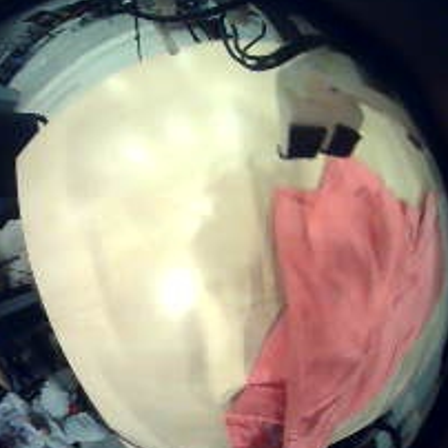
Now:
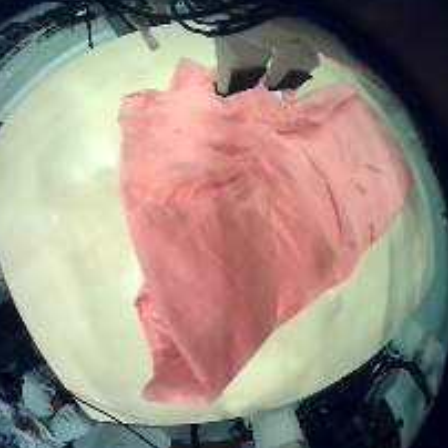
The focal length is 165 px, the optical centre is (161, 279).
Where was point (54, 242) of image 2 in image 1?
[134, 334]
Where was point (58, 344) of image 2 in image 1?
[116, 403]
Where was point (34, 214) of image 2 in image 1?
[105, 292]
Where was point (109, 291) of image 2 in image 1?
[194, 389]
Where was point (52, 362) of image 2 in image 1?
[101, 409]
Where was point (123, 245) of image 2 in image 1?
[223, 362]
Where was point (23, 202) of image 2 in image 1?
[86, 269]
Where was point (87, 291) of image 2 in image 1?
[168, 383]
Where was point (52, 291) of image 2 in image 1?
[122, 370]
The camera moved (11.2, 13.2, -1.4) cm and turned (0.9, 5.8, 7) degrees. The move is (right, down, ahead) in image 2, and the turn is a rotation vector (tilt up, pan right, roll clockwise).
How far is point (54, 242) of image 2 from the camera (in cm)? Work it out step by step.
Same point in image 1: (134, 334)
Lens distortion: too large to triangulate
Depth by eye: about 21.4 cm
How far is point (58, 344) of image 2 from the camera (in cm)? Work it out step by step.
Same point in image 1: (116, 403)
Lens distortion: too large to triangulate
Depth by eye: about 27.2 cm
